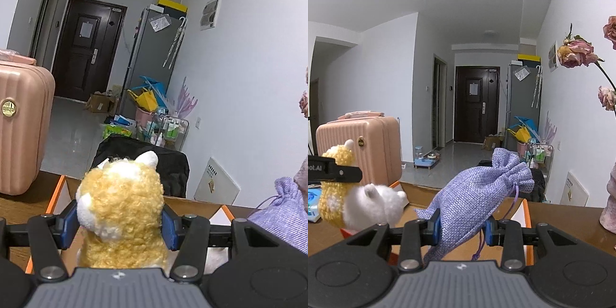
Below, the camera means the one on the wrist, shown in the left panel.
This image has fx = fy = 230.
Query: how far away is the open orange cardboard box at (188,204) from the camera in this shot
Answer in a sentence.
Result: The estimated depth of the open orange cardboard box at (188,204) from the camera is 440 millimetres.
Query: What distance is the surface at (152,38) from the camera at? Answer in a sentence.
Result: The camera's distance to the surface at (152,38) comes out to 2616 millimetres.
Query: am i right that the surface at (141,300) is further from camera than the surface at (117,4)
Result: No.
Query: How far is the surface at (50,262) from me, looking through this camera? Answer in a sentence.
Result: The z-distance from the camera to the surface at (50,262) is 61 millimetres.
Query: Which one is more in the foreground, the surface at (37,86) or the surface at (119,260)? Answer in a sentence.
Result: For the surface at (37,86) versus the surface at (119,260), closer to the camera is the surface at (119,260).
